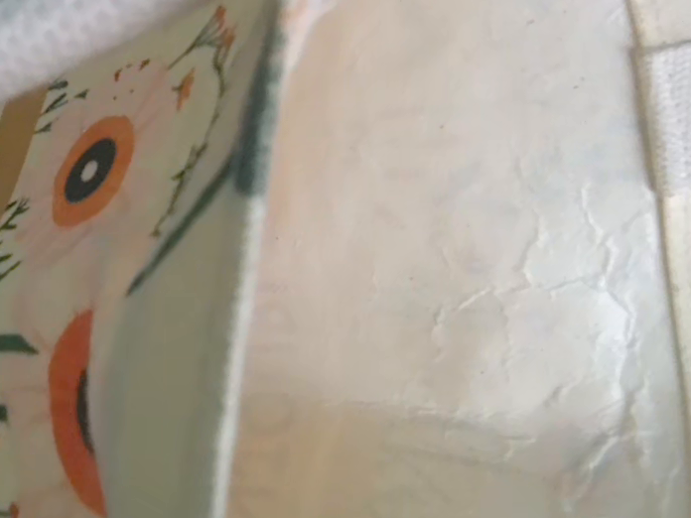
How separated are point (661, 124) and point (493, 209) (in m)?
0.05

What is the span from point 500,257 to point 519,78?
54mm

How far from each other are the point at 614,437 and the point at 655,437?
0.01 m

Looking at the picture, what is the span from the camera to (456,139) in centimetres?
24.3

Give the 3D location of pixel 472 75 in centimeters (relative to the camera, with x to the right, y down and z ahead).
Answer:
(3.7, -5.6, 23.7)

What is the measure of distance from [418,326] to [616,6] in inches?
4.25

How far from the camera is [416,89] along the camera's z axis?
0.787 feet

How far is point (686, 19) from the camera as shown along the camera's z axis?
8.70 inches

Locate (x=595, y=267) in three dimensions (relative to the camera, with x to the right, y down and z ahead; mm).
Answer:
(73, 1, 250)

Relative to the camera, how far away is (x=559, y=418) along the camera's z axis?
10.10 inches

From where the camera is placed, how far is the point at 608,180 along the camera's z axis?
24.4cm

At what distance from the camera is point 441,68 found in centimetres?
23.7

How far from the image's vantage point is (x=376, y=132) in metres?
0.24

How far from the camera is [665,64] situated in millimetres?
225

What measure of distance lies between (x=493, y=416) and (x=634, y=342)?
4.7cm

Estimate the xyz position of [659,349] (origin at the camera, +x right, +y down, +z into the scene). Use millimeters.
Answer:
(89, 25, 251)

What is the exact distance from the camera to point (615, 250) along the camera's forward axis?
0.819 feet
